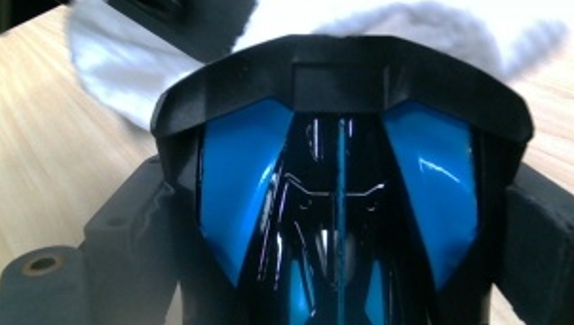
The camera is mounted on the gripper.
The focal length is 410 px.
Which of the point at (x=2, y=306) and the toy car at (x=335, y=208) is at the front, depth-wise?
The point at (x=2, y=306)
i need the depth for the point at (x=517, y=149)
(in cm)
7.4 cm
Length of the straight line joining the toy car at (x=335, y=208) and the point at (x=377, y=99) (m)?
0.020 m
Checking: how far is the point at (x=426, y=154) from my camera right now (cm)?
7.2 cm
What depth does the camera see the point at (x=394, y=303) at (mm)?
75 mm
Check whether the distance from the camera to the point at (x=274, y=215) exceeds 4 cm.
Yes
